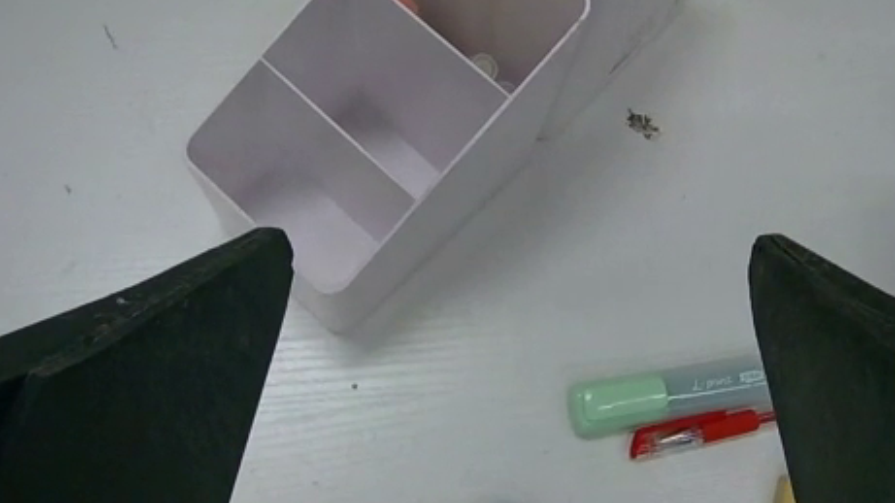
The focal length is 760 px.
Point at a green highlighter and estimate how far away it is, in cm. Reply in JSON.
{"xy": [678, 393], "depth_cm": 35.8}
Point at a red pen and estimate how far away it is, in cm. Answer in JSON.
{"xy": [697, 432], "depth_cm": 35.9}
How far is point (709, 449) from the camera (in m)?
0.363
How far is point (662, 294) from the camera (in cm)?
39.6
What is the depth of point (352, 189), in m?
0.345
